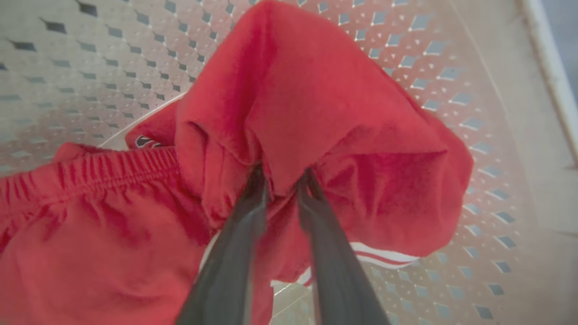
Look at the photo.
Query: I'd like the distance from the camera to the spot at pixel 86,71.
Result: 10 cm.
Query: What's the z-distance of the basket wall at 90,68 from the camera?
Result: 10 cm.
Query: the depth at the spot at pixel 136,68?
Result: 12 cm.
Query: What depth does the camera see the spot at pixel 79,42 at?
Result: 9 cm.
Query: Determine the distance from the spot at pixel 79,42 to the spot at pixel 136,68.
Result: 3 cm.
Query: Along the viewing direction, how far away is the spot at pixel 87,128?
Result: 14 cm.
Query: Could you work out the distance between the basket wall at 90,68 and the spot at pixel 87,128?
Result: 6 cm.
